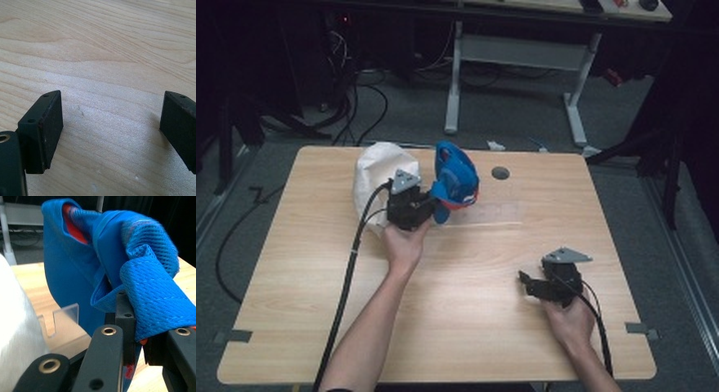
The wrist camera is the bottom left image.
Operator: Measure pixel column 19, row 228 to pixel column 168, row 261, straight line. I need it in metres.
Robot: Estimated: 2.371 m.
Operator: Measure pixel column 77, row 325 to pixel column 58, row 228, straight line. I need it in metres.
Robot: Estimated: 0.116 m.
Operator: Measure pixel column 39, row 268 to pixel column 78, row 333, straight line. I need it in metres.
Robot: Estimated: 0.179 m.
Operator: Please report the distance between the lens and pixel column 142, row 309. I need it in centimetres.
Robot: Somewhere near 8.1 cm.
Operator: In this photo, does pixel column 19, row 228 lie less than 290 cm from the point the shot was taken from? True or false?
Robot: true
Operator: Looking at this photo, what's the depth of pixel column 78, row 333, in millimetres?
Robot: The camera is 238 mm from pixel column 78, row 333.
